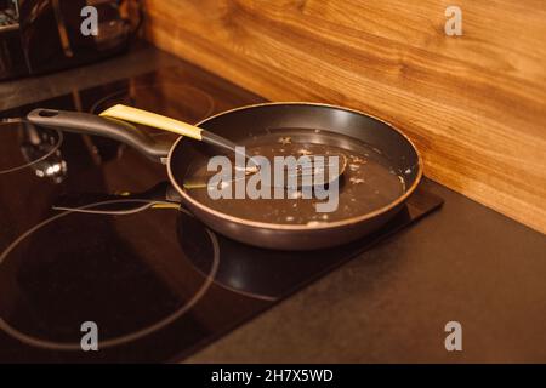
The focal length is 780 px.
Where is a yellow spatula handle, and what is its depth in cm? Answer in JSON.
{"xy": [152, 120], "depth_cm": 92.1}
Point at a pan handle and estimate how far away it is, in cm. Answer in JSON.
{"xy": [101, 130], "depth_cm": 91.7}
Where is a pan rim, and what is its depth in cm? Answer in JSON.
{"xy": [314, 224], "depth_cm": 77.4}
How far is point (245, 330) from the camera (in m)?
0.734
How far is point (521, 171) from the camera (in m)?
0.821
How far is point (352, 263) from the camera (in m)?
0.799
